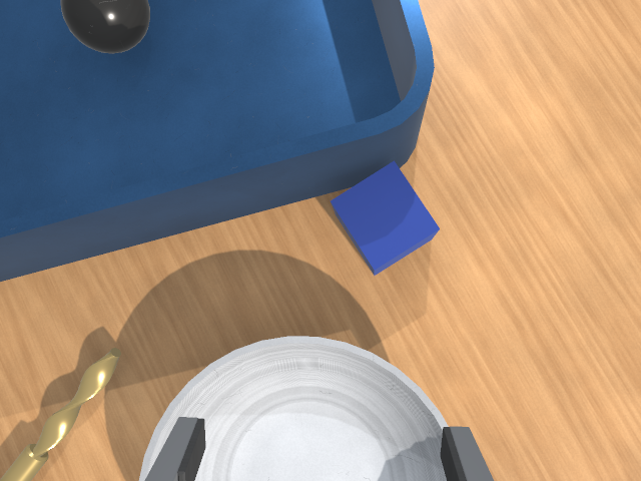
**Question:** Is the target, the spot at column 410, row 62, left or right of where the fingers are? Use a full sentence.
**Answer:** With respect to the fingers, the spot at column 410, row 62 is located on the right.

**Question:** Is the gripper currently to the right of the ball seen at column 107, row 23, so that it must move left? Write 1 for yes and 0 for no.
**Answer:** 1

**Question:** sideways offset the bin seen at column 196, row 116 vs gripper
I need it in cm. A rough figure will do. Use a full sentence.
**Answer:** Measured sideways from the fingers, the position of the bin seen at column 196, row 116 is 7 centimetres left.

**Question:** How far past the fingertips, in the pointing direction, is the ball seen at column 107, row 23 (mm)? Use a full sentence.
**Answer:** Ignoring sideways offset, the ball seen at column 107, row 23 is ahead of the fingertips along the approach axis by 149 millimetres.

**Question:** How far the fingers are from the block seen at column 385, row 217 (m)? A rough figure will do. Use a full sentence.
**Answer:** The gap between the jaw tips and the block seen at column 385, row 217 is about 0.11 metres.

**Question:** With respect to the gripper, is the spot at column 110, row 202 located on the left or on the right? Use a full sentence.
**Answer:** With the gripper as reference, the spot at column 110, row 202 sits to the left.

